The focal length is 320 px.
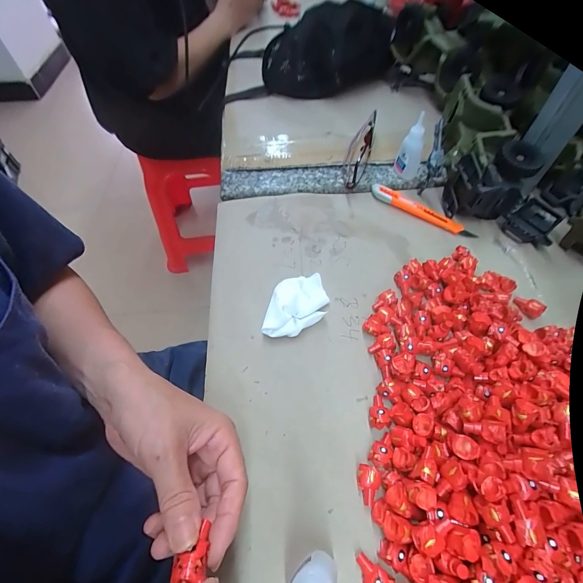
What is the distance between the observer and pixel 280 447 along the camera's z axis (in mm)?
256

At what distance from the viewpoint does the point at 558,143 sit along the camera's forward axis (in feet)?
1.128

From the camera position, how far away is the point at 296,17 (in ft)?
2.543

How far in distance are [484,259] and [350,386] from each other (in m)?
0.213

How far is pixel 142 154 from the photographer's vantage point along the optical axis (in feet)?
2.868

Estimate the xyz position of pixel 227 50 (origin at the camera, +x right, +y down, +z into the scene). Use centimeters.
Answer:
(-13.5, -50.7, 67.7)

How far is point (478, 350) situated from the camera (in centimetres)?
27.6

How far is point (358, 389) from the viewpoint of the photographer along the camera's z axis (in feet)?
0.922

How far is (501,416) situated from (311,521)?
0.503 ft

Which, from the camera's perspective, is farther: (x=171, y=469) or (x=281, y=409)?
(x=281, y=409)

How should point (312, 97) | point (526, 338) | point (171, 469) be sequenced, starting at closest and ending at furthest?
point (171, 469) < point (526, 338) < point (312, 97)

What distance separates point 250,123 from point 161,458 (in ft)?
1.522

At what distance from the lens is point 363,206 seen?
41.4cm

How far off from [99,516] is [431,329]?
13.24 inches

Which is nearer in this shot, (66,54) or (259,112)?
(259,112)

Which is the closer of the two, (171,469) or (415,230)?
(171,469)

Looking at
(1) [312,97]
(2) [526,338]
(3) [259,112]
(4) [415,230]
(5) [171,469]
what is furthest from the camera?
(1) [312,97]

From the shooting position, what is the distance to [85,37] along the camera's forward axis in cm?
65.3

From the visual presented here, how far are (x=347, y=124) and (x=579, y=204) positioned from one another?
0.315 metres

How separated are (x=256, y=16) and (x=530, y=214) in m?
0.755

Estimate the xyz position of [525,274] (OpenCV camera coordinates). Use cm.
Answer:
(25.1, -1.9, 34.7)

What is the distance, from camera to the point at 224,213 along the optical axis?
0.402m

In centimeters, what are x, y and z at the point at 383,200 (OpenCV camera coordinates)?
(11.8, -11.6, 41.1)
